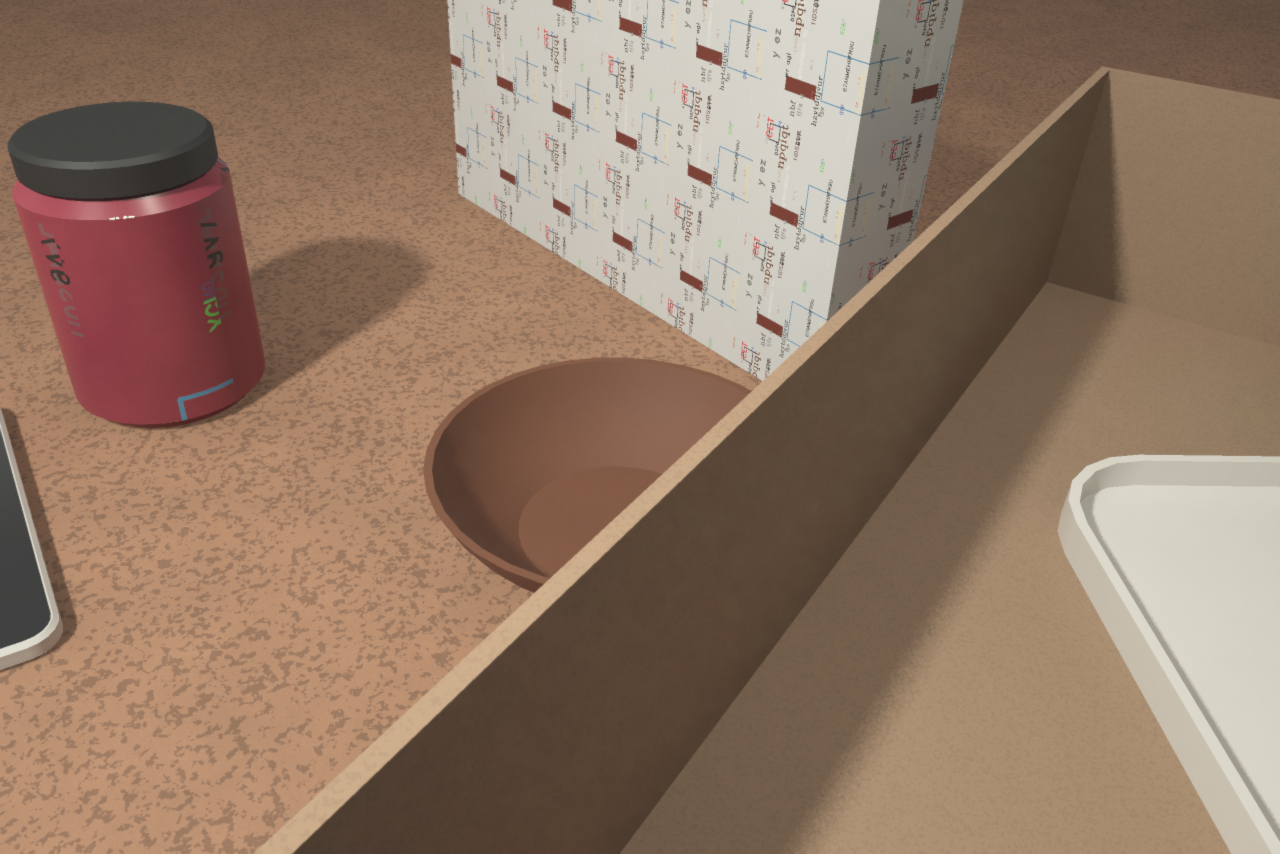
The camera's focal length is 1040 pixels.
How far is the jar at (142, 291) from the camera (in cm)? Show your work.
Real size: about 13.1 cm
Edges: (105, 103), (169, 426)
Size in the image = sqrt((169 - 105)^2 + (426 - 103)^2) = 329 px
Distance from the camera = focal length * real size / size in the image = 1040 * 13.1 / 329 = 41.4 cm
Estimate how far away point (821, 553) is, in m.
0.359
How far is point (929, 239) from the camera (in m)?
0.340
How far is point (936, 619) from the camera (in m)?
0.362
